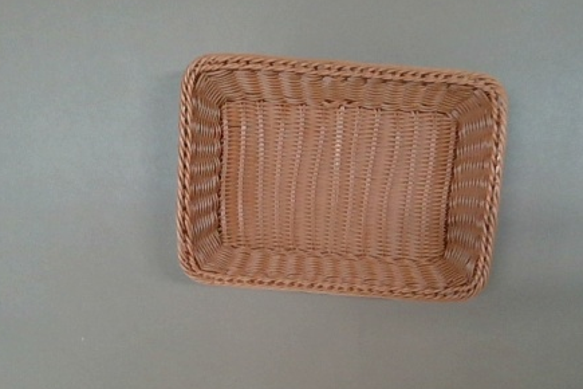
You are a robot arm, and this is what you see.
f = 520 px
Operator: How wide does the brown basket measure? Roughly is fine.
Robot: 24 centimeters
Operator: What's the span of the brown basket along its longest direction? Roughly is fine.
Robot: 34 centimeters
